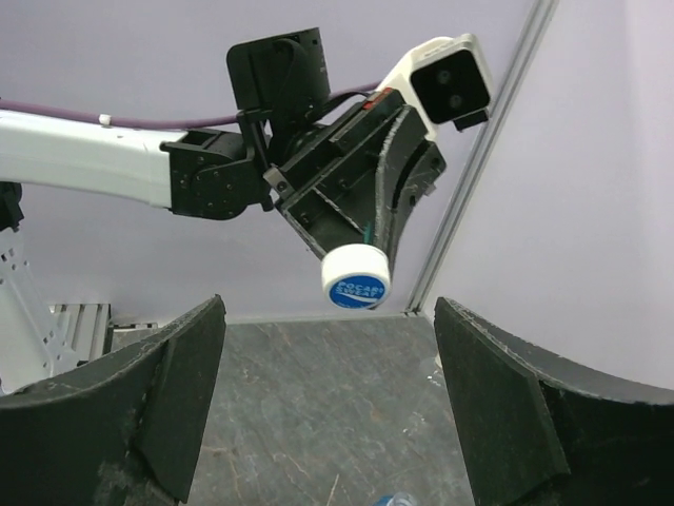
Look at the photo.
How much distance separates the camera from the white bottle cap near (356, 277)? Round it. Reply in plain English.
Answer: The range from the camera to the white bottle cap near (356, 277) is 17 centimeters.
Can you estimate how far point (369, 327) is from the white bottle cap near (356, 277)? Round it. Reply in plain English.
Answer: Measured in 3D, the distance from the white bottle cap near (356, 277) to point (369, 327) is 80 centimeters.
Which sits in front relative to the camera, point (369, 327) or point (244, 156)? Reply in plain English.
Answer: Of the two, point (369, 327) and point (244, 156), the one nearest the camera is point (244, 156).
Give me the range from the camera to point (314, 100). Round it. Reply in plain English.
Answer: The distance from the camera to point (314, 100) comes out to 29 centimeters.
Any idea how far point (314, 100) is from point (516, 345)? Round it. Reply in plain English.
Answer: Measured point to point, point (314, 100) and point (516, 345) are 24 centimeters apart.
What's the camera depth reading for point (220, 214)? Round it. Reply in plain English.
Answer: Point (220, 214) is at a depth of 33 centimeters.
